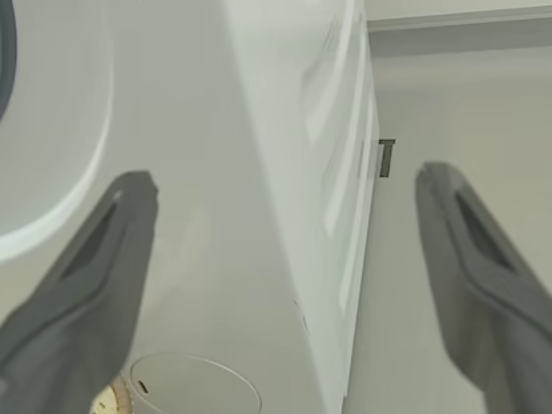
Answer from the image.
Operator: Is the point at x=5, y=63 nearer than 300 mm to the camera or not?
Robot: No.
Operator: Work out how far the point at x=310, y=113 is from the camera's viewpoint.
Robot: 459 mm.
Operator: Give me the depth of the point at x=490, y=173.
Robot: 777 mm.
